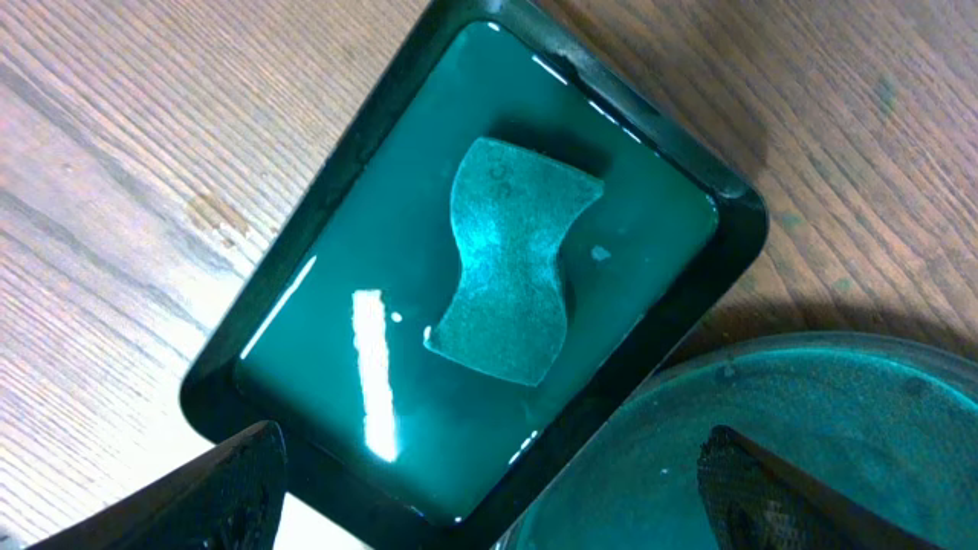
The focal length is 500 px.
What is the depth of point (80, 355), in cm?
29.9
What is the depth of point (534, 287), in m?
0.255
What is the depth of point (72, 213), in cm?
28.0
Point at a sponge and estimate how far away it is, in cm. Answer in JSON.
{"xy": [521, 193], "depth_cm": 24.1}
